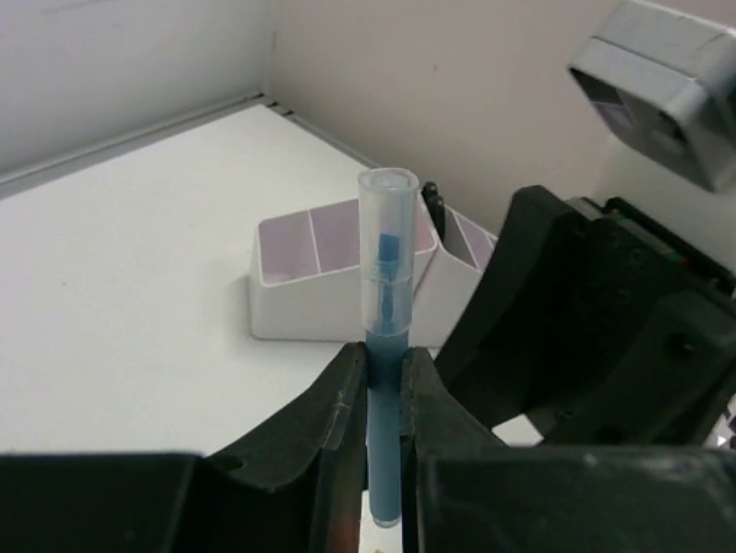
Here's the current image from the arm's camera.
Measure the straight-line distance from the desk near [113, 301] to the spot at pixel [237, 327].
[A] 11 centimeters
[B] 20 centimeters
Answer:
[A]
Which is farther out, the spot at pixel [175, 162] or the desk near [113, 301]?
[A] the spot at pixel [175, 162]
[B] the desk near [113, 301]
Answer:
[A]
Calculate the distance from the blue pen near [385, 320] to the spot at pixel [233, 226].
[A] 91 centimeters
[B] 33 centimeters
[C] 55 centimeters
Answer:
[C]
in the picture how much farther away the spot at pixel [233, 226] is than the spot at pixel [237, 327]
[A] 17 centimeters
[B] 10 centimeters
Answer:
[B]
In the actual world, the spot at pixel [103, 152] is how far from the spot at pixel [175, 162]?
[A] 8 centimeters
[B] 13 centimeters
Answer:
[A]
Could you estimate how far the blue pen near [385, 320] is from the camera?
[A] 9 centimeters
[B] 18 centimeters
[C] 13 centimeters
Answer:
[C]
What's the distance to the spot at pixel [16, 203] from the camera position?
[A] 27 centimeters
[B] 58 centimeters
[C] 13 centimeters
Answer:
[B]
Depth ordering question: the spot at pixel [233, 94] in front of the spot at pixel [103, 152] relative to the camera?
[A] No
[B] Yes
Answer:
[A]
